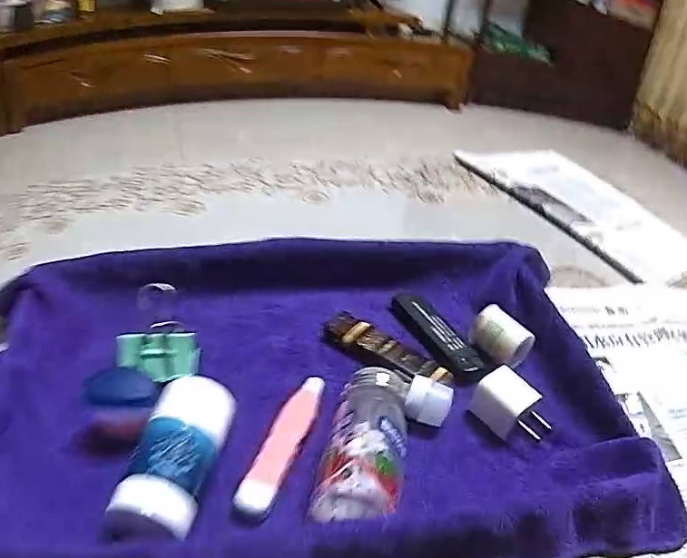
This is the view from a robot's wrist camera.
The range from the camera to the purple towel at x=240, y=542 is 188 millimeters.
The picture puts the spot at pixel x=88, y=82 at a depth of 1797 millimeters.
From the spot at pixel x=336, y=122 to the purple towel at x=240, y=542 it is 1880 millimeters.
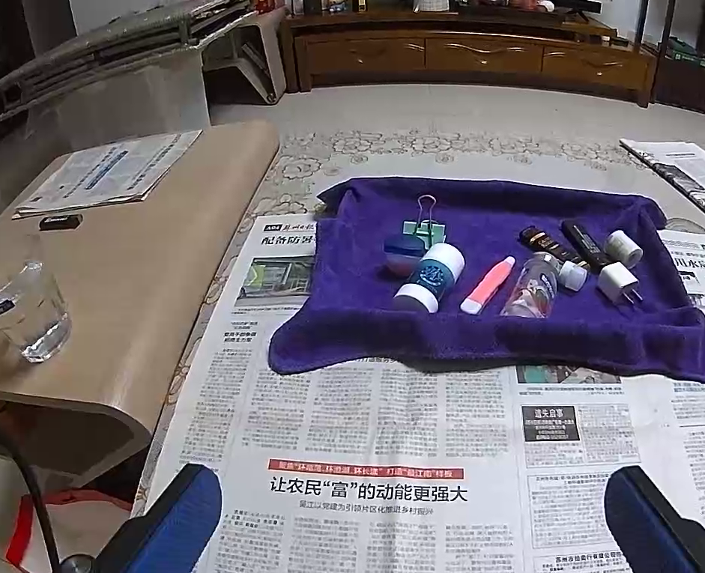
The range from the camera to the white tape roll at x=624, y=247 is 397 millimeters.
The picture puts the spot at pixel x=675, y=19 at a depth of 1853 millimeters.
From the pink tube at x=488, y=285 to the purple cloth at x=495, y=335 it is 71 millimeters.
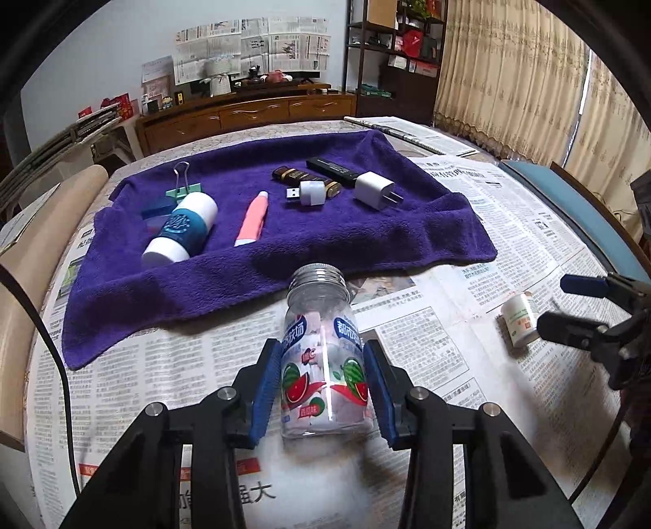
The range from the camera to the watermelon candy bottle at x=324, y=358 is 92 millimeters.
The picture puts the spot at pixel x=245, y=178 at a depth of 270 millimeters.
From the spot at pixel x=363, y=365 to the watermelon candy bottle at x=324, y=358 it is 19 millimeters.
